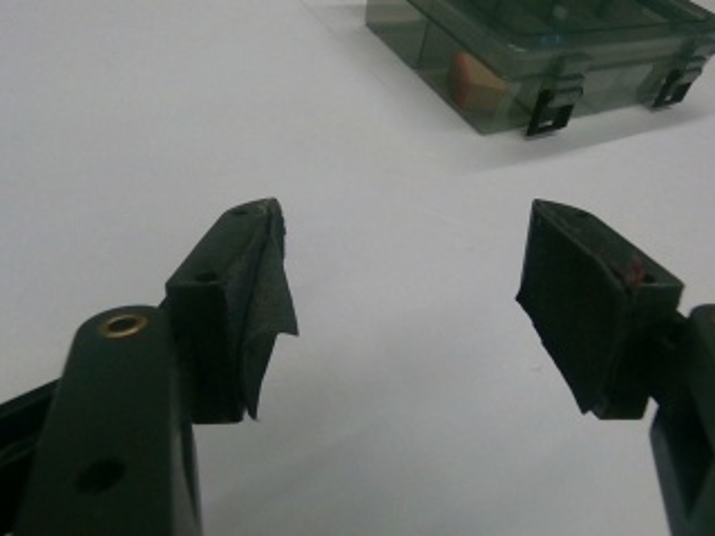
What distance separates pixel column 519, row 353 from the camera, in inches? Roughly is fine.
Roughly 6 in from the viewpoint.
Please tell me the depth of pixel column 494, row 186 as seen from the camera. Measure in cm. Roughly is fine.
Its depth is about 22 cm.
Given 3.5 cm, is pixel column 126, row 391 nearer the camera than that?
Nope.
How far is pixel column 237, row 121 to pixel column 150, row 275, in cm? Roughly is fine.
9 cm
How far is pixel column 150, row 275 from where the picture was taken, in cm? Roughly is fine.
It's about 16 cm away.
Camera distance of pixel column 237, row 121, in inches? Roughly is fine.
Looks like 9 in.
